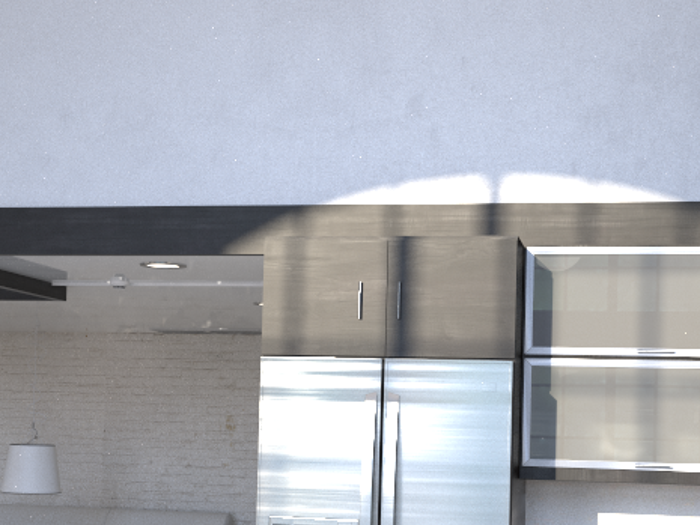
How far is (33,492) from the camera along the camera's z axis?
9363 millimetres

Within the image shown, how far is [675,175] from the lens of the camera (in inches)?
196

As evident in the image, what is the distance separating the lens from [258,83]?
5352 mm

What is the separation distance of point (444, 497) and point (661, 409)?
0.83 metres

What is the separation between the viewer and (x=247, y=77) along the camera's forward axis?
5.36 metres

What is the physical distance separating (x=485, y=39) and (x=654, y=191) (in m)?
0.87

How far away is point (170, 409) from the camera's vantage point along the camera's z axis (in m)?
11.4

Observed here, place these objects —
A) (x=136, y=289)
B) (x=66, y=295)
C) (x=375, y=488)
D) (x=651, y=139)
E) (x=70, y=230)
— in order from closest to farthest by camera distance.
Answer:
(x=375, y=488) < (x=651, y=139) < (x=70, y=230) < (x=136, y=289) < (x=66, y=295)

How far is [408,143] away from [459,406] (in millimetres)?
1261

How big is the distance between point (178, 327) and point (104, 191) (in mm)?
5306

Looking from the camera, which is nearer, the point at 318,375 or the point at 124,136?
the point at 318,375

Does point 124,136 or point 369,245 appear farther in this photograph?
point 124,136

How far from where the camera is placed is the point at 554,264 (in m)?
4.68

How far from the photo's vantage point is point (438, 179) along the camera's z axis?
16.9 ft

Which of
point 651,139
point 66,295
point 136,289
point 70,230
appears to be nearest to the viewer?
point 651,139

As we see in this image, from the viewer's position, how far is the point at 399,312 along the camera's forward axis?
4.49 meters

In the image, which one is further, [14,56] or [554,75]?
[14,56]

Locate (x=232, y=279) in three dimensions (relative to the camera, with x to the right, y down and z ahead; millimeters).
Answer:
(-611, 88, 6957)

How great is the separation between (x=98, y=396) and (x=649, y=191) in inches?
295

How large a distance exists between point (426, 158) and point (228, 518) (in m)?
6.44

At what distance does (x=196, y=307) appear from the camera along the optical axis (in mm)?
8773

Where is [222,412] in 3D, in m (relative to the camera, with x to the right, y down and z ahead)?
(-1.09, 1.28, 11.32)

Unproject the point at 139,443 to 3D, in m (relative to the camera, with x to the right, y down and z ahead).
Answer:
(-1.82, 1.56, 11.43)
